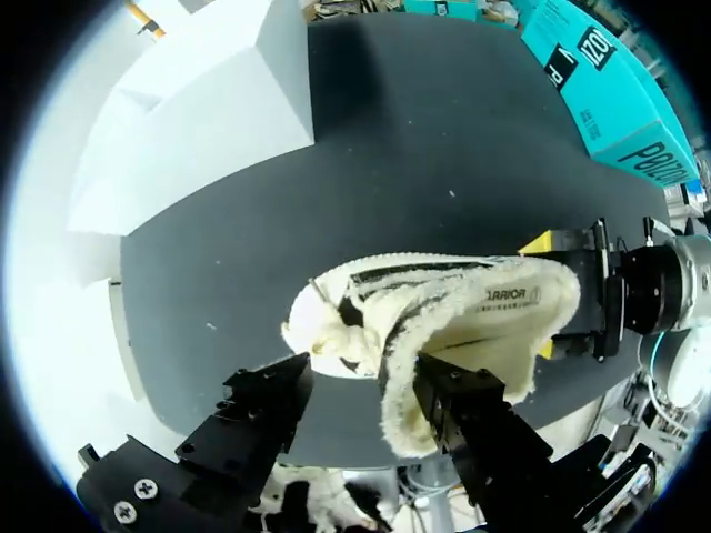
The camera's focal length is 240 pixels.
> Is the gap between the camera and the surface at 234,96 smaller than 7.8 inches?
Yep.
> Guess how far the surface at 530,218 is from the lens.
7.8 inches.
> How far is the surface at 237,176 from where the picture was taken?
8.6 inches.
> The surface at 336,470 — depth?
8.6 inches.
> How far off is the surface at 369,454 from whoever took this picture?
8.4 inches.
